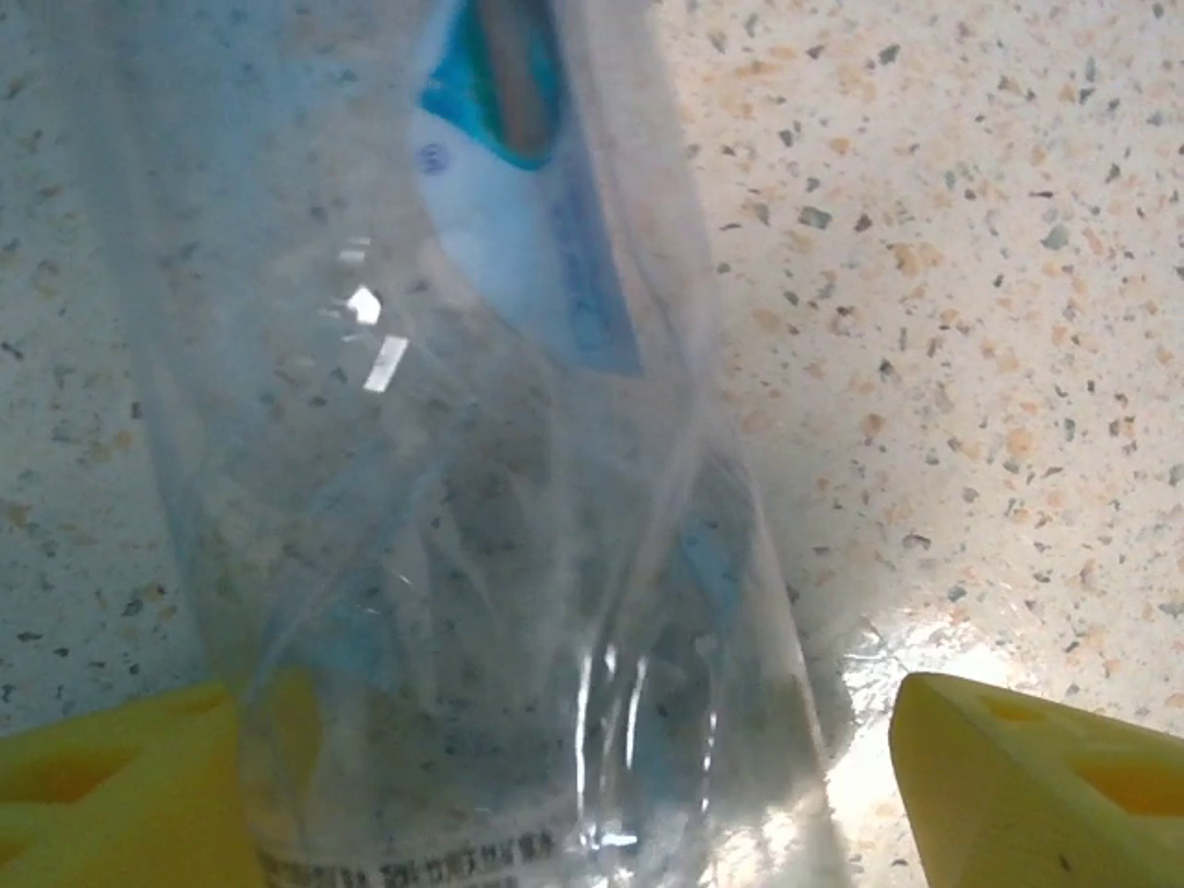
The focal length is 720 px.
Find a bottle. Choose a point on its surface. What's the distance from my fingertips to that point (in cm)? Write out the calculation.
Where the fingertips would meet: pixel (601, 707), depth ≈ 9.3 cm
Bottle: pixel (465, 557), depth ≈ 10.2 cm
Forward = object depth - fingertip depth = 10.2 - 9.3 = 0.9 cm
Right of the fingertips ≈ -1.9 cm
Down from the fingertips ≈ -1.8 cm
Total distance = √(forward² + right² + down²) = √(0.9² + (-1.9)² + (-1.8)²) = 2.8 cm
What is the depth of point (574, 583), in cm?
10.4
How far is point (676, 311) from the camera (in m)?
0.105
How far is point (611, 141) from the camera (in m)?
0.104
